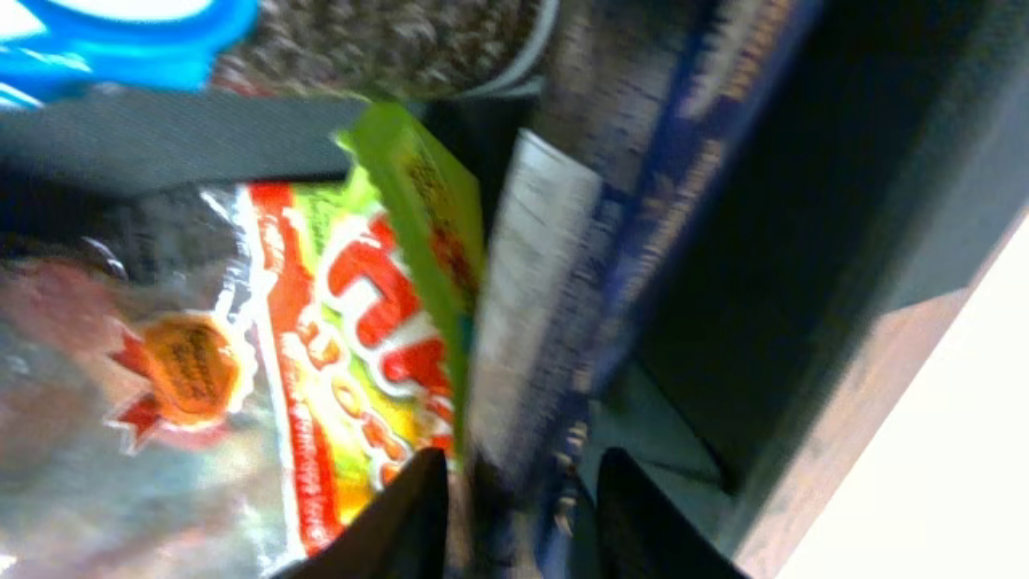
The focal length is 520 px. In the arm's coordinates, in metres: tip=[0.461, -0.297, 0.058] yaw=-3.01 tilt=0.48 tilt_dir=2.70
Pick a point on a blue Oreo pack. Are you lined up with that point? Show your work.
Blue Oreo pack: pixel (76, 42)
Spot straight below the gripper: (422, 278)
Error right in the picture ≈ -0.038 m
Error up in the picture ≈ 0.074 m
Picture right, in the arm's axes = (cos(yaw), sin(yaw)) = (cos(-3.01), sin(-3.01)) = (-0.991, -0.131)
Picture up, in the arm's axes = (-sin(yaw), cos(yaw)) = (0.131, -0.991)
Move = error right × picture right + error up × picture up = -0.038 × (-0.991, -0.131) + 0.074 × (0.131, -0.991) = (0.047, -0.068) m
Goal = tip + move = (0.461, -0.297) + (0.047, -0.068) = (0.508, -0.365) m
Length of the move = √(0.047² + (-0.068)²) = 0.083 m
Lined up (within 0.02 m)? 0.083 ≥ 0.02, so no
